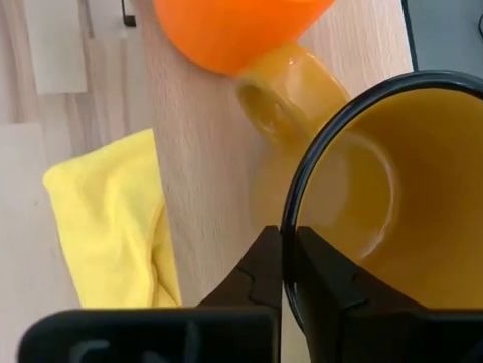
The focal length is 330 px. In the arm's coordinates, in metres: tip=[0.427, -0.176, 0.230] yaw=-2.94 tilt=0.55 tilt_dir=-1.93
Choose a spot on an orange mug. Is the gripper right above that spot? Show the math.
Orange mug: at (222, 31)
Where the gripper would land: (233, 228)
Offset right in the picture: about -0.017 m
Offset up in the picture: about 0.091 m
Picture right, in the arm's axes = (cos(yaw), sin(yaw)) = (cos(-2.94), sin(-2.94)) = (-0.980, -0.200)
Picture up, in the arm's axes = (-sin(yaw), cos(yaw)) = (0.200, -0.980)
Move = offset right * picture right + offset up * picture up = -0.017 * (-0.980, -0.200) + 0.091 * (0.200, -0.980) = (0.035, -0.086) m
Goal = tip + move = (0.427, -0.176) + (0.035, -0.086) = (0.462, -0.262) m
Length of the move = sqrt(0.035^2 + (-0.086)^2) = 0.093 m
Lined up (within 0.02 m)? 0.093 >= 0.02, so no
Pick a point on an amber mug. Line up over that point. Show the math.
Amber mug: at (413, 165)
Where the gripper would land: (233, 228)
Offset right in the picture: about 0.064 m
Offset up in the picture: about 0.030 m
Picture right, in the arm's axes = (cos(yaw), sin(yaw)) = (cos(-2.94), sin(-2.94)) = (-0.980, -0.200)
Picture up, in the arm's axes = (-sin(yaw), cos(yaw)) = (0.200, -0.980)
Move = offset right * picture right + offset up * picture up = 0.064 * (-0.980, -0.200) + 0.030 * (0.200, -0.980) = (-0.057, -0.042) m
Goal = tip + move = (0.427, -0.176) + (-0.057, -0.042) = (0.370, -0.218) m
Length of the move = sqrt((-0.057)^2 + (-0.042)^2) = 0.071 m
Lined up before moving (within 0.02 m)? 0.071 >= 0.02, so no
